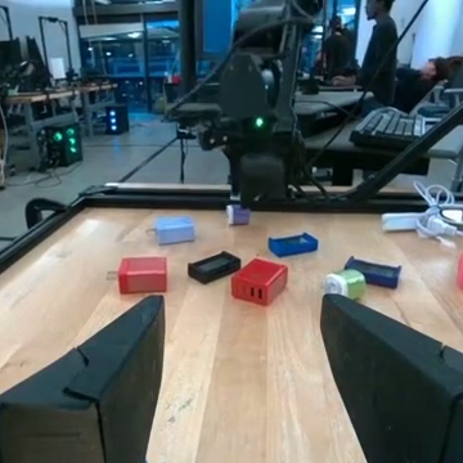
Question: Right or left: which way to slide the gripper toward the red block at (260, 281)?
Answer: right

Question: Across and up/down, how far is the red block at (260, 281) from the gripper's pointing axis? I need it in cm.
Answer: right: 5.2, down: 14.9

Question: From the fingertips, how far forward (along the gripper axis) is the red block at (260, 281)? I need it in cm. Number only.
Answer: 32.1

